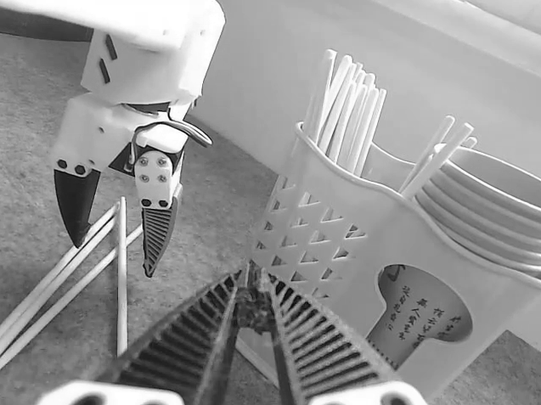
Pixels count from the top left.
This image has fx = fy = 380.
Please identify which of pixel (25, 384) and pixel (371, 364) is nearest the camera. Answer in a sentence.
Pixel (371, 364) is closest.

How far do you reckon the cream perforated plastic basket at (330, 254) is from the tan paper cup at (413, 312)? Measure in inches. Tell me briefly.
Somewhere around 2.0 in.

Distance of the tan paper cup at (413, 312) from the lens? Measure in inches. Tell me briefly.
7.8 in or so.

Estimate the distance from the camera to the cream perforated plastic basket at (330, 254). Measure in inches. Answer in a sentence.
The cream perforated plastic basket at (330, 254) sits about 8.4 in away.

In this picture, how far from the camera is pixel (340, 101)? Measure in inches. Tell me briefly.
About 8.5 in from the camera.

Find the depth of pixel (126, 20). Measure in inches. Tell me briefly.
6.9 in from the camera.

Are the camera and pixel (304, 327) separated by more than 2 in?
Yep.

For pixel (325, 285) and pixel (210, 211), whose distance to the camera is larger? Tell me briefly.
Pixel (210, 211).

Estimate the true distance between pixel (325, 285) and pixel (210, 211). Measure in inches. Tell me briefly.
Close to 8.2 in.

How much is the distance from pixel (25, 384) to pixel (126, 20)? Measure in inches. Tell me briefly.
About 7.5 in, straight-line.

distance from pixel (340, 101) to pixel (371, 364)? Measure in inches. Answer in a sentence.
It's about 6.5 in.

